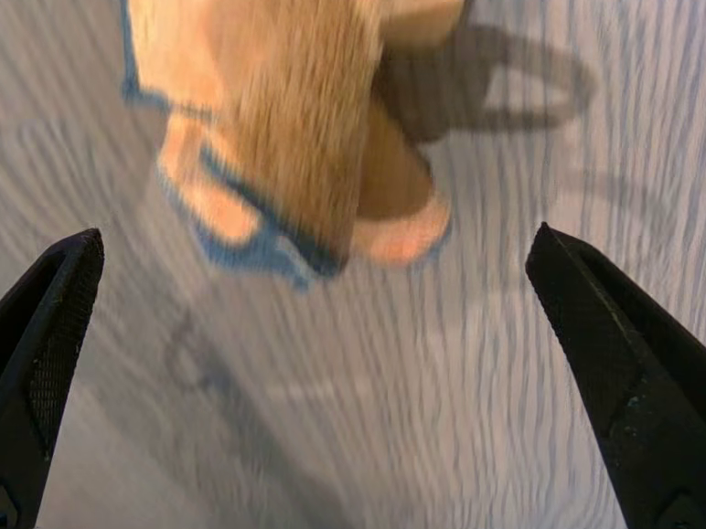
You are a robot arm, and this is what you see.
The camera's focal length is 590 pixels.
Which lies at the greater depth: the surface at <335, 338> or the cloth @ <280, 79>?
the surface at <335, 338>
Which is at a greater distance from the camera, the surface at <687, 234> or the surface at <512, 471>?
the surface at <512, 471>
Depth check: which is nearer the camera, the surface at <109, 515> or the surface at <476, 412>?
the surface at <476, 412>
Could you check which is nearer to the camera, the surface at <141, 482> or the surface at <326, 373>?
the surface at <326, 373>
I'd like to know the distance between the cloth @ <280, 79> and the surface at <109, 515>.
about 39.3 cm
